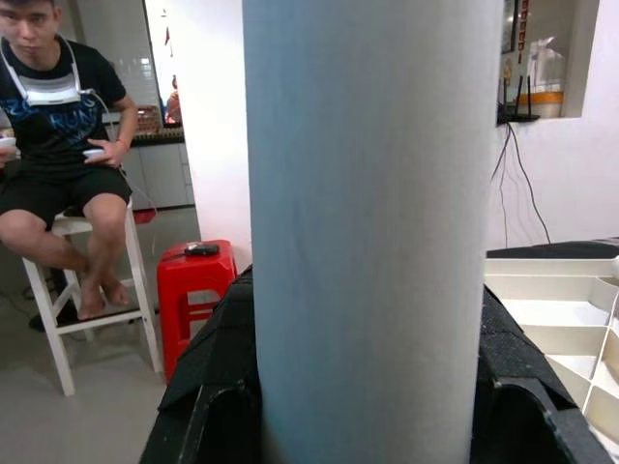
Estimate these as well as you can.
the spot at 260,412 range from camera:
6.1cm.
the spot at 202,333 depth from viewpoint:
6.9cm.
the spot at 492,90 camera depth:
5.6cm.
